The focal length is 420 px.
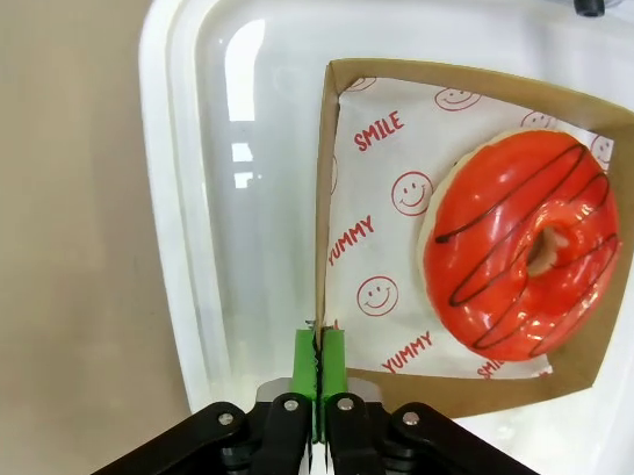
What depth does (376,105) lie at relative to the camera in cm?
15.4

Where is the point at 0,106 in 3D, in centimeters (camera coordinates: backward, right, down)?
(-14.5, -14.3, -6.0)

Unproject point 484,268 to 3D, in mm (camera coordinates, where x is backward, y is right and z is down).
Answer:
(-143, 61, 11)

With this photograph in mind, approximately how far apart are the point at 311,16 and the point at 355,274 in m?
0.102

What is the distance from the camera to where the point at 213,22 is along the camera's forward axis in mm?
130

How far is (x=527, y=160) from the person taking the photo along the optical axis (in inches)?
5.44

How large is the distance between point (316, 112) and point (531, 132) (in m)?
0.083

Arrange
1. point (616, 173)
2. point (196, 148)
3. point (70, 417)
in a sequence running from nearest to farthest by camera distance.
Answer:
point (196, 148), point (616, 173), point (70, 417)

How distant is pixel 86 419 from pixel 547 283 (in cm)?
23.2

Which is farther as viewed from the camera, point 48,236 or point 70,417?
point 70,417

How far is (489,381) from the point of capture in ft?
0.563

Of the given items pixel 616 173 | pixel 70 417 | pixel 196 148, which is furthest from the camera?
pixel 70 417

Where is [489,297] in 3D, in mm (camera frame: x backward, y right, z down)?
(-146, 64, 22)

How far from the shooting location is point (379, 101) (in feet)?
0.504

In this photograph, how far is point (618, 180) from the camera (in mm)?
158

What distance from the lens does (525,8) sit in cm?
14.2

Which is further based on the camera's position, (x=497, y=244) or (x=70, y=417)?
(x=70, y=417)

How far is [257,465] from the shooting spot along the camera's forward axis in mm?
80

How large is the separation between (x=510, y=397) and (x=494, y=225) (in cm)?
8.3

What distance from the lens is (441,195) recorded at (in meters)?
0.152

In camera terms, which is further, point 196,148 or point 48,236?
point 48,236

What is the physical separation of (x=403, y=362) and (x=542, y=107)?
0.126m

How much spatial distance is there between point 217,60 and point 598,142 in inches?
6.64
